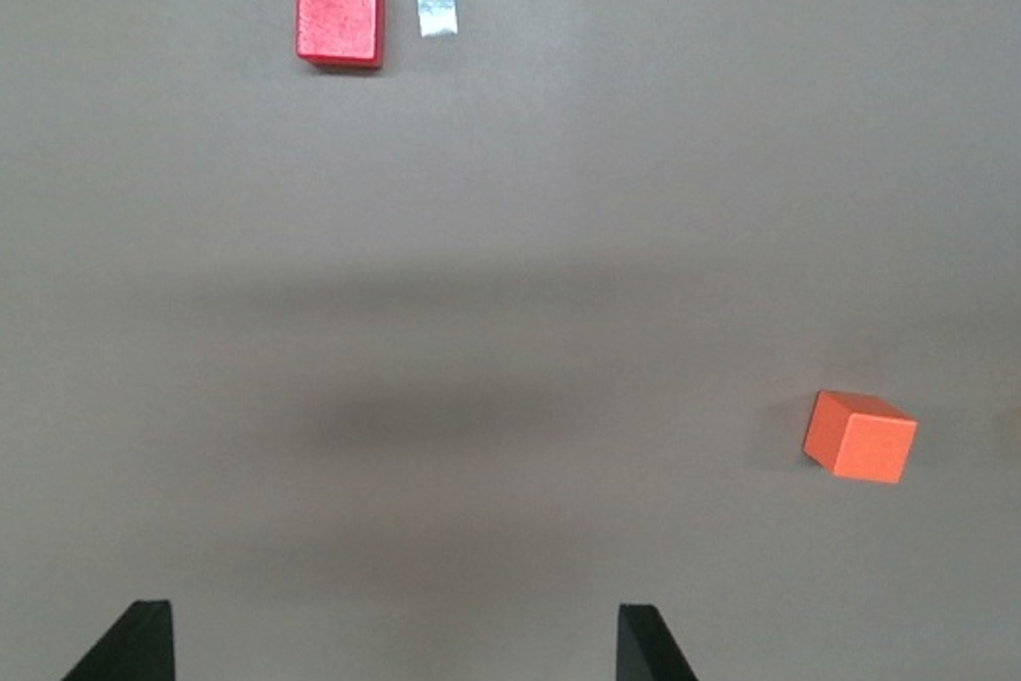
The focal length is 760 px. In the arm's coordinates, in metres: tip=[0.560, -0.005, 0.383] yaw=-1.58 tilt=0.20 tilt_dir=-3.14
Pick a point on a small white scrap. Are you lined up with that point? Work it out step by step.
Small white scrap: at (436, 4)
Where the gripper would land: (429, 267)
Offset right in the picture ≈ 0.009 m
Offset up in the picture ≈ 0.173 m
Picture right, in the arm's axes = (cos(yaw), sin(yaw)) = (cos(-1.58), sin(-1.58)) = (-0.009, -1.000)
Picture up, in the arm's axes = (-sin(yaw), cos(yaw)) = (1.000, -0.009)
Move = offset right × picture right + offset up × picture up = 0.009 × (-0.009, -1.000) + 0.173 × (1.000, -0.009) = (0.173, -0.011) m
Target = tip + move = (0.560, -0.005) + (0.173, -0.011) = (0.733, -0.016) m
Length of the move = √(0.173² + (-0.011)²) = 0.173 m
Lined up (within 0.02 m)? 0.173 ≥ 0.02, so no
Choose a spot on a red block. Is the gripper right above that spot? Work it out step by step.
Red block: at (343, 6)
Where the gripper would land: (429, 267)
Offset right in the picture ≈ -0.047 m
Offset up in the picture ≈ 0.168 m
Picture right, in the arm's axes = (cos(yaw), sin(yaw)) = (cos(-1.58), sin(-1.58)) = (-0.009, -1.000)
Picture up, in the arm's axes = (-sin(yaw), cos(yaw)) = (1.000, -0.009)
Move = offset right × picture right + offset up × picture up = -0.047 × (-0.009, -1.000) + 0.168 × (1.000, -0.009) = (0.168, 0.045) m
Target = tip + move = (0.560, -0.005) + (0.168, 0.045) = (0.728, 0.040) m
Length of the move = √(0.168² + 0.045²) = 0.174 m
Lined up (within 0.02 m)? 0.174 ≥ 0.02, so no
